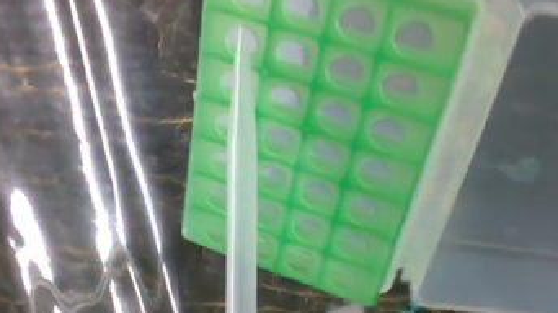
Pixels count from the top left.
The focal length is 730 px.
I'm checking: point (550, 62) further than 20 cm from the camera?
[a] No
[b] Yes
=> b
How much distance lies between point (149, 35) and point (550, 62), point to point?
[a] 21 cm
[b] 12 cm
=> a
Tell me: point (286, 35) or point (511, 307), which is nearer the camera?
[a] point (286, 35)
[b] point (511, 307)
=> a
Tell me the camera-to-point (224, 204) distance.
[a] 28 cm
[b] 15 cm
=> a
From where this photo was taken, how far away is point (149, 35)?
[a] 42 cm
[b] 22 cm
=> a
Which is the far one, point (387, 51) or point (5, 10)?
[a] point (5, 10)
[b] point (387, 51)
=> a
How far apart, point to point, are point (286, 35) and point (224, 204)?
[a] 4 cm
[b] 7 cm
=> b
